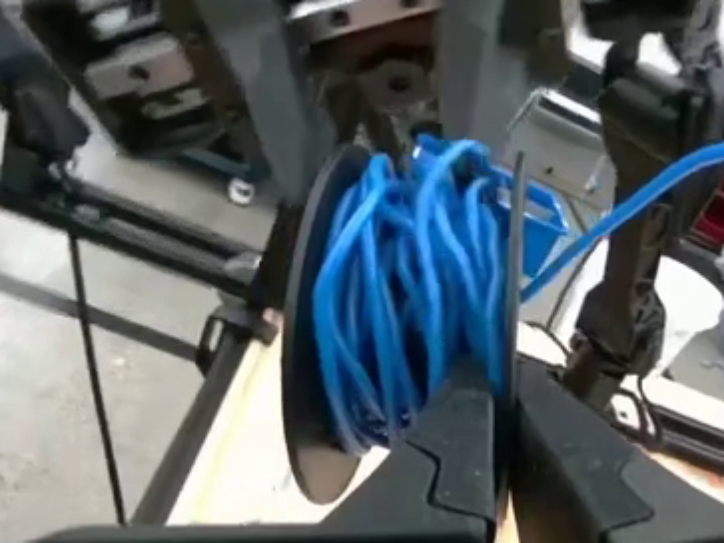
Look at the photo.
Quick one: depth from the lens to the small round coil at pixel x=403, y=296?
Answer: ~12.1 centimeters.
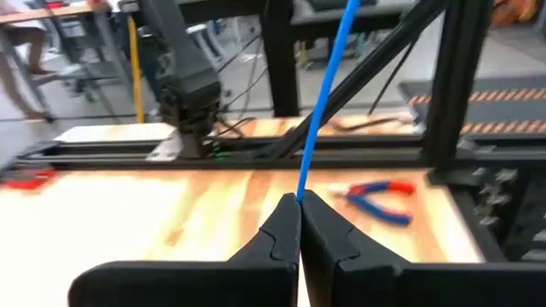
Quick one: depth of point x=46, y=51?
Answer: ~268.2 centimeters.
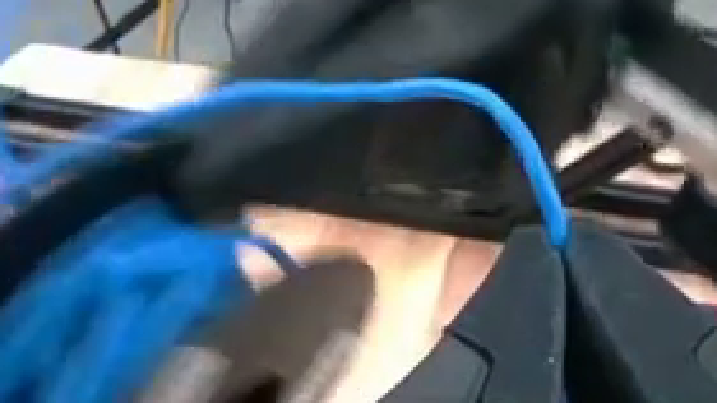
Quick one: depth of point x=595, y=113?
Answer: ~17.1 centimeters.
